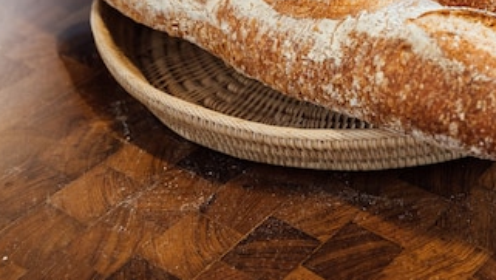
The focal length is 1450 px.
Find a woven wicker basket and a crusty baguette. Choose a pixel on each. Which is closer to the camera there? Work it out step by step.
Woven wicker basket: pixel (243, 107), depth ≈ 98.3 cm
Crusty baguette: pixel (332, 28), depth ≈ 89.3 cm
Depths: 89.3 < 98.3
Closer: crusty baguette
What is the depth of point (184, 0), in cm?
96.9
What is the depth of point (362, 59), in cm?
87.1
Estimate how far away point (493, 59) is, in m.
0.840
